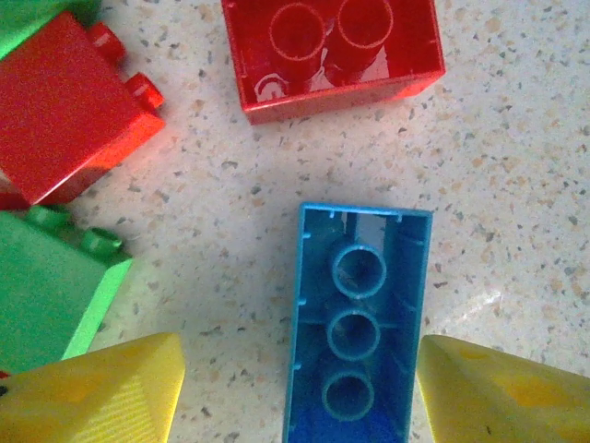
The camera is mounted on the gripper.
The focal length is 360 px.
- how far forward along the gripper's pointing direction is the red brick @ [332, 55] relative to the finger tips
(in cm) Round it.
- approx. 4 centimeters
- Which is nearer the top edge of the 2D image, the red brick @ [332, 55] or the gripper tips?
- the red brick @ [332, 55]
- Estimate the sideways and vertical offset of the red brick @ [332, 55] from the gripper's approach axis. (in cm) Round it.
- 1 centimeter to the right, 7 centimeters up
